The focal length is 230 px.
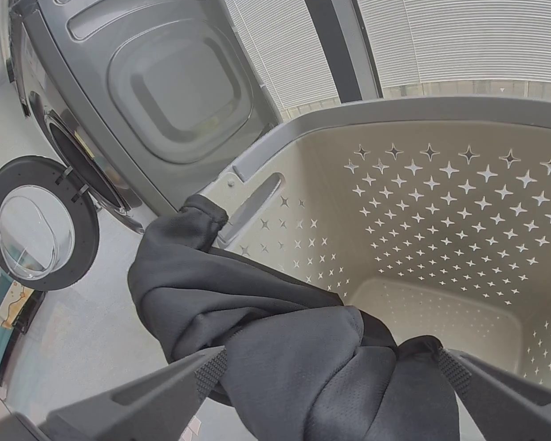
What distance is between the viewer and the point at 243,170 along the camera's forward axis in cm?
25.2

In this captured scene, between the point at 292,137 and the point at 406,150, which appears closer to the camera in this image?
the point at 406,150

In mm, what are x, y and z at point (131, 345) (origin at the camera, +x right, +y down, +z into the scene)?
(-529, 422, 702)

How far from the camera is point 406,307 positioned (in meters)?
0.36

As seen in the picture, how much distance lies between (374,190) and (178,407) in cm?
29.6

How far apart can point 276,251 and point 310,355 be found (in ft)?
0.64

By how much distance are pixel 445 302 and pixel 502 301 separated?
0.336 feet

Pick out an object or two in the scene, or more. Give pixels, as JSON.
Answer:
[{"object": "bunched garment", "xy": [326, 391]}]

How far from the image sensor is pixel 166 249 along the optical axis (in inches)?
6.80

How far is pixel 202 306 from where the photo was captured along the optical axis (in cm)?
13.0

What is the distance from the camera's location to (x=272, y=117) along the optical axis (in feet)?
1.88

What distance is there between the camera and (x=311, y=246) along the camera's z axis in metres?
0.33

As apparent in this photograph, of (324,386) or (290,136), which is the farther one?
(290,136)

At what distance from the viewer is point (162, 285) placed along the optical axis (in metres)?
0.14

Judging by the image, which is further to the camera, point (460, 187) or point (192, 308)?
point (460, 187)

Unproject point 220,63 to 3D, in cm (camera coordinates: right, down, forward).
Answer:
(-12.9, -33.1, 44.5)

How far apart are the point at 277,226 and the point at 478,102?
0.25 meters

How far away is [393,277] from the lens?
40.1 centimetres
